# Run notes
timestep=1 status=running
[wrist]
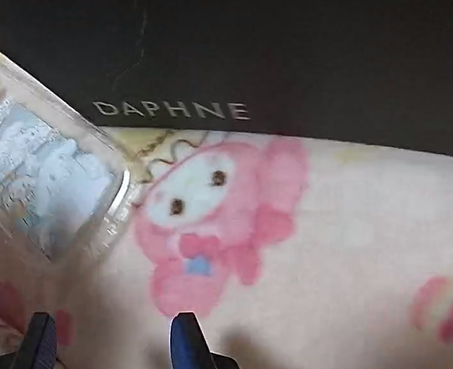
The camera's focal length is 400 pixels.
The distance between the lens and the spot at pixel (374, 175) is 14.7 cm.
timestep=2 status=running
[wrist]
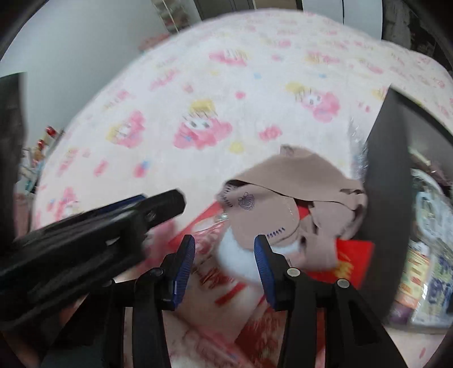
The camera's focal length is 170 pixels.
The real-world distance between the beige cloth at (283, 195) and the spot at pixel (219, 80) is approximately 24.7 cm.
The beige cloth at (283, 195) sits 16.7 cm from the camera.
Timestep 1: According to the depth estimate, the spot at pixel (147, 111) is 16.7 cm from the camera.
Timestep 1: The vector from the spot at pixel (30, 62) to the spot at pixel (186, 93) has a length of 6.4 cm.
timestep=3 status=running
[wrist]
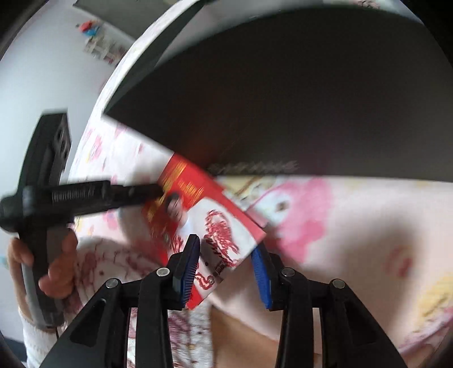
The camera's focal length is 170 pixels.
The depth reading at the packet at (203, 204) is 14.5 cm.
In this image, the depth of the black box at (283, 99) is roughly 6.1 cm.
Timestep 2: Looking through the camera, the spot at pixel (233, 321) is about 14.0 cm away.
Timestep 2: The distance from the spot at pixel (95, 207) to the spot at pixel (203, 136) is 20.2 cm.
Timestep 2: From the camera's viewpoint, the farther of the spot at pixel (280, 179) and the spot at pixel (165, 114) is the spot at pixel (165, 114).
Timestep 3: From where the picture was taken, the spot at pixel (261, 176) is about 14.7 cm away.
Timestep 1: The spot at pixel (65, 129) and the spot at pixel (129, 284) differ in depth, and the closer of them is the spot at pixel (129, 284).
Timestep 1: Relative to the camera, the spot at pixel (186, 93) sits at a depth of 15.0 cm.
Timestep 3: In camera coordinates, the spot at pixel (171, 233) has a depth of 16.4 cm.
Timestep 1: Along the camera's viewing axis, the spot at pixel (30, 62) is 13.9 cm out.
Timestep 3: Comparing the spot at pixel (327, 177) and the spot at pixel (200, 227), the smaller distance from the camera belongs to the spot at pixel (327, 177).
